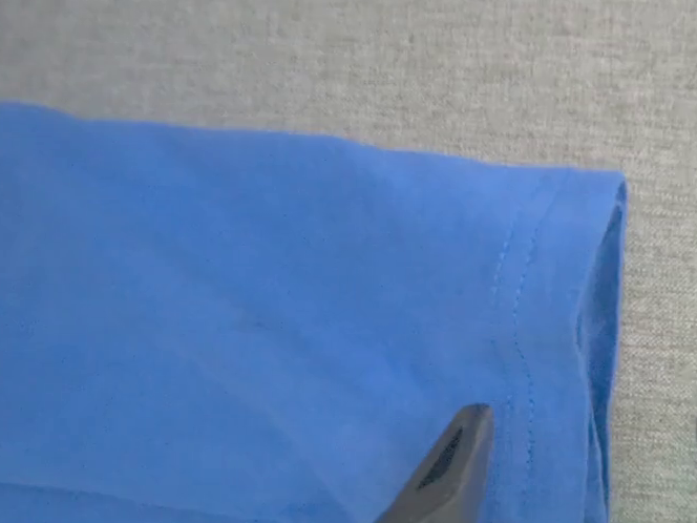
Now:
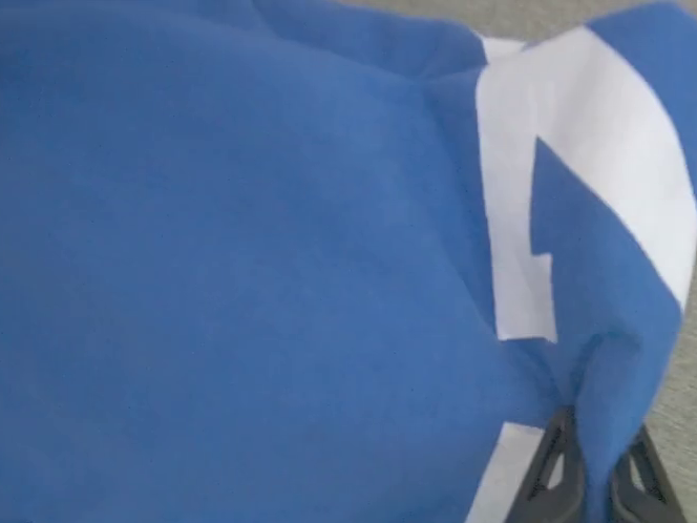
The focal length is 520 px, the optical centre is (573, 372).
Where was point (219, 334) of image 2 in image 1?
[24, 389]
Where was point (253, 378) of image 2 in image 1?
[65, 421]
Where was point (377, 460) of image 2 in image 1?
[198, 463]
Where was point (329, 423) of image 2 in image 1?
[143, 442]
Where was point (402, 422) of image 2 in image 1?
[205, 417]
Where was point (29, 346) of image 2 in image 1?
out of view
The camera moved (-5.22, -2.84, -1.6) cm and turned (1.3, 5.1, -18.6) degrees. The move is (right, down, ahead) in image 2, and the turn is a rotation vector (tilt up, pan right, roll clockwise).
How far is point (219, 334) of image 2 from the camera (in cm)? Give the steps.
Same point in image 1: (24, 389)
Lens distortion: too large to triangulate
Depth by eye ≈ 12.4 cm
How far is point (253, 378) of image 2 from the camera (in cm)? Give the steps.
Same point in image 1: (65, 421)
Lens distortion: too large to triangulate
Depth by eye ≈ 12.5 cm
